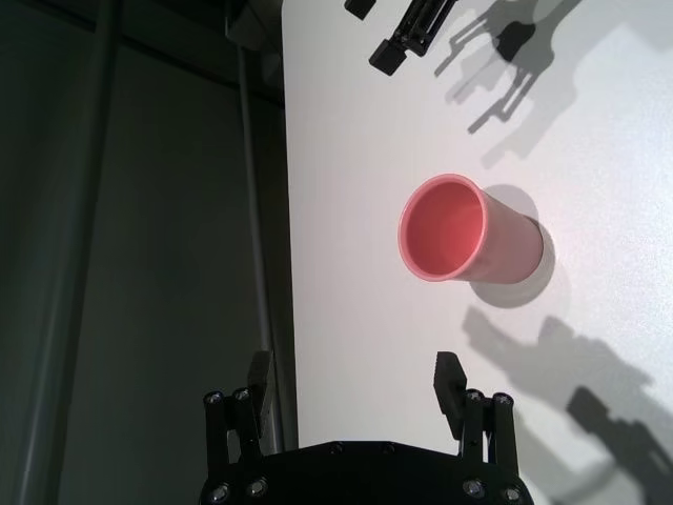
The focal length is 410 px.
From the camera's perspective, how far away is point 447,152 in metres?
0.368

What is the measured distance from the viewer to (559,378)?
26.0 centimetres

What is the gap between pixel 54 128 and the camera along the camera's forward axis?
3.117 ft

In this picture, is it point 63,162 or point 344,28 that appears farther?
point 63,162

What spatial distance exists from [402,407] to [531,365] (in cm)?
12.6

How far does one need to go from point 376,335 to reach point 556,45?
0.280 meters

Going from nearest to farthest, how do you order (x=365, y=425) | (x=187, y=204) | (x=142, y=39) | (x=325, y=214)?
1. (x=365, y=425)
2. (x=325, y=214)
3. (x=187, y=204)
4. (x=142, y=39)

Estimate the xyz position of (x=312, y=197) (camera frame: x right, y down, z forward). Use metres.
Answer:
(-0.026, -0.071, 0.536)

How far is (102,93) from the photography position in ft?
2.697

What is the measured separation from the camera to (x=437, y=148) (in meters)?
0.376

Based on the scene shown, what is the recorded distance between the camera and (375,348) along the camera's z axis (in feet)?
1.301

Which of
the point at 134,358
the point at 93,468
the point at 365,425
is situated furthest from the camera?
the point at 134,358

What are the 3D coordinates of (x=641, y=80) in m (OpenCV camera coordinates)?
(0.191, -0.106, 0.252)

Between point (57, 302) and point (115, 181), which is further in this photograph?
point (115, 181)

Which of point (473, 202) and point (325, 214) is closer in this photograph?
point (473, 202)

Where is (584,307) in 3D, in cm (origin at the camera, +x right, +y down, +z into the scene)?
(15.8, 3.5, 25.6)

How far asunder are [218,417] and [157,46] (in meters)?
1.433

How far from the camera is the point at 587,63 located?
0.281 metres

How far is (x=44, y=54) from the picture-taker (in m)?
1.031

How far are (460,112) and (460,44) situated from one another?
6.9cm

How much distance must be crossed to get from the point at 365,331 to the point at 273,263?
757 millimetres

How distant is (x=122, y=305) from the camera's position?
33.46 inches

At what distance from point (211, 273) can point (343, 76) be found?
64.6cm
